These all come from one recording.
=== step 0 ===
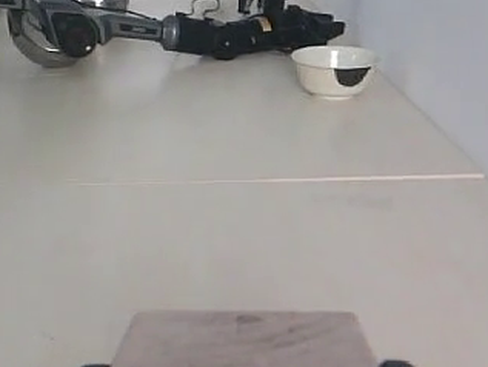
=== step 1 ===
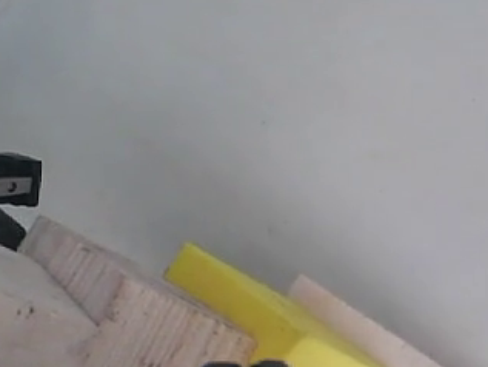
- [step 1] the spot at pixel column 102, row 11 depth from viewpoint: 64.3 cm
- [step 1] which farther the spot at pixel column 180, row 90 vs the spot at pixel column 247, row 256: the spot at pixel column 180, row 90
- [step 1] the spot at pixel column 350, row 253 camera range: 37.1 cm
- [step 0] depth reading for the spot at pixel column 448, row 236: 67.8 cm
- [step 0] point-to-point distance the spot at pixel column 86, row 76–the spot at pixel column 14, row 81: 10.3 cm
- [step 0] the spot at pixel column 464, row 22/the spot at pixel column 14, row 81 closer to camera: the spot at pixel column 464, row 22
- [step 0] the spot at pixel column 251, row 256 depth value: 64.0 cm
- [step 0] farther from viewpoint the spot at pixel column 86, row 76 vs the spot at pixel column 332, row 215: the spot at pixel column 86, row 76
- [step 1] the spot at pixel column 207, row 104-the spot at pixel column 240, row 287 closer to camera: the spot at pixel column 240, row 287
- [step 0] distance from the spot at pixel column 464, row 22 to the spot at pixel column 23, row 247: 53.9 cm
